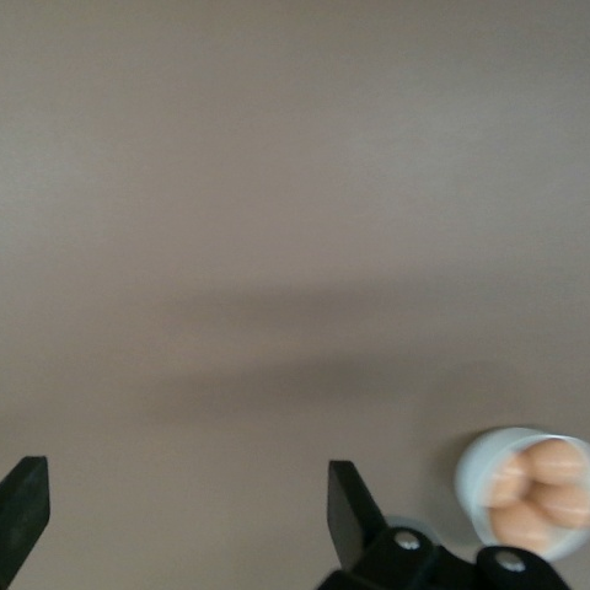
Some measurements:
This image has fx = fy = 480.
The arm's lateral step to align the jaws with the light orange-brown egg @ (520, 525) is 0.272 metres right.
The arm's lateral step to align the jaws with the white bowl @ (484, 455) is 0.247 metres right.
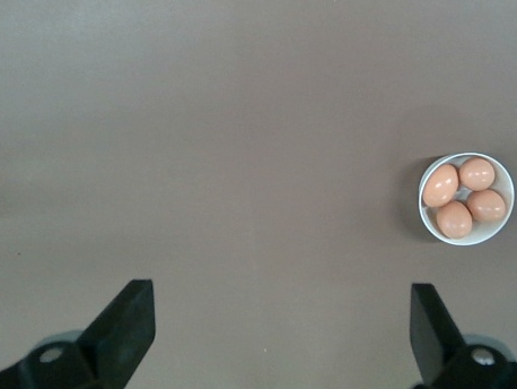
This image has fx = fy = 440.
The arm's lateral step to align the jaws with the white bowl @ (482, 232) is 0.224 metres right.
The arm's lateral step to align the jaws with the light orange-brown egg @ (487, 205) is 0.225 metres right.
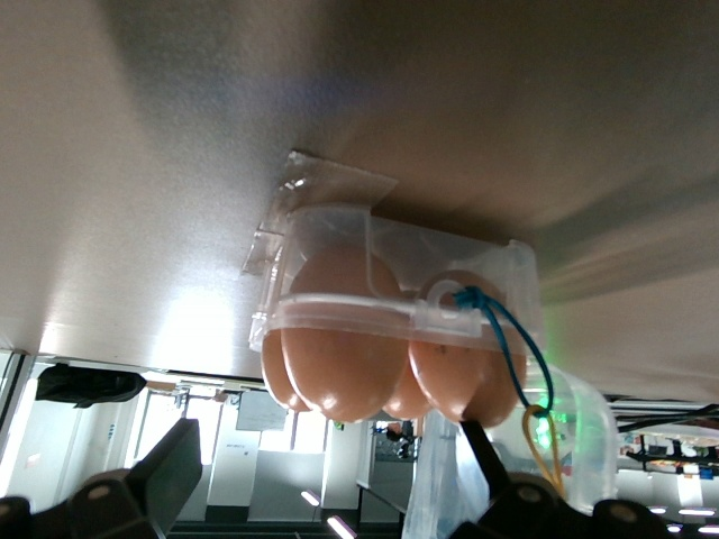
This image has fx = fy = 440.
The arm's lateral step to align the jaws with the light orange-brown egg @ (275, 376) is 0.022 metres left.
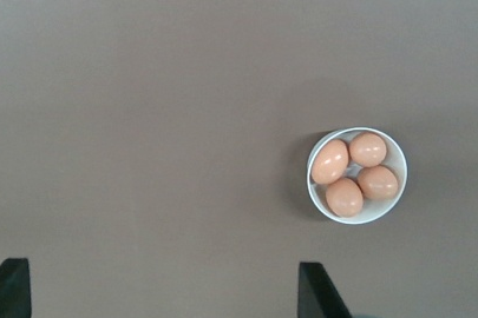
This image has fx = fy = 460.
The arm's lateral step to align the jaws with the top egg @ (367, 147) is 0.211 metres right.
